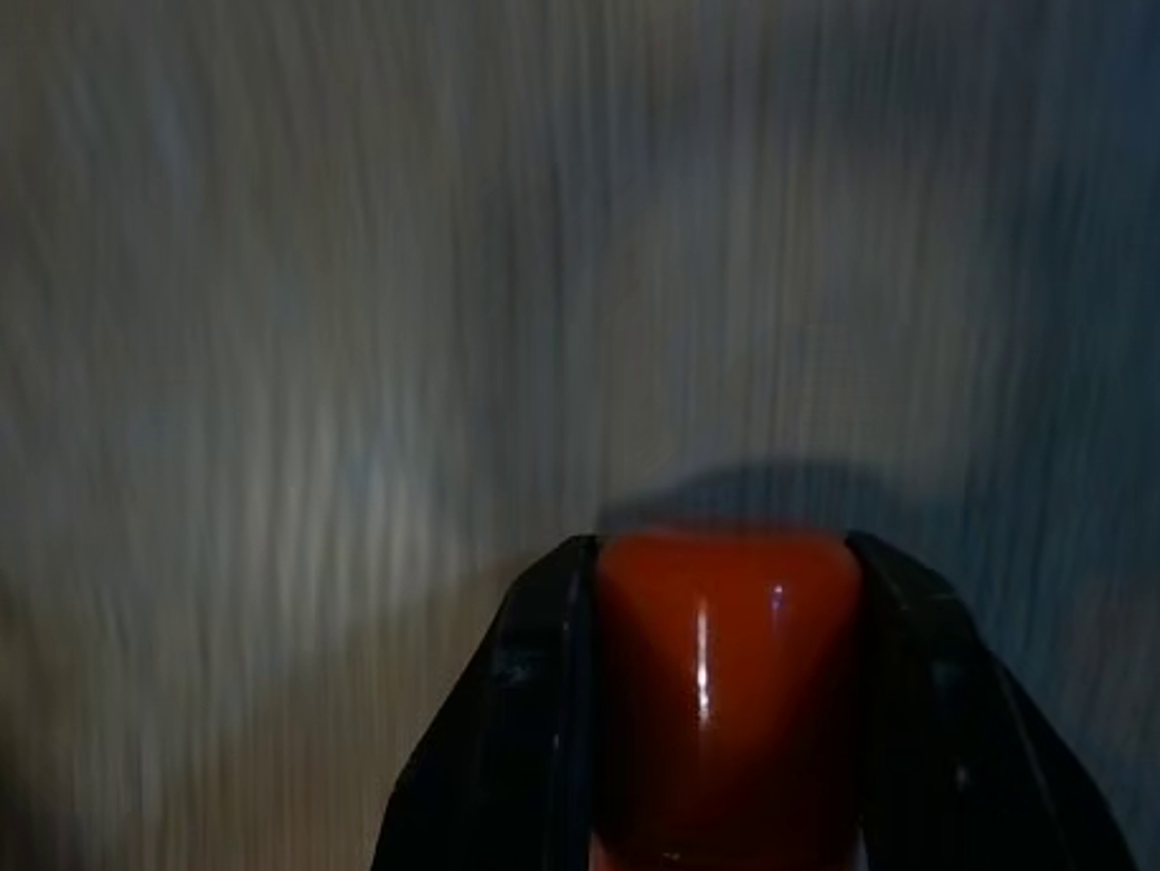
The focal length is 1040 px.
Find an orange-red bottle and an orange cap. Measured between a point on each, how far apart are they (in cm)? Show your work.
Orange-red bottle: pixel (727, 813), depth ≈ 9.0 cm
Orange cap: pixel (727, 625), depth ≈ 9.0 cm
Offset across the image ≈ 1.6 cm
Depth offset = 9.0 - 9.0 = 0.0 cm
Straight-line distance = √(offset across the image² + depth offset²) = √(1.6² + 0.0²) = 1.6 cm
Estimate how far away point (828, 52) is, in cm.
11.6
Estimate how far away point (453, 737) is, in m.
0.08
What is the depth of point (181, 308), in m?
0.12
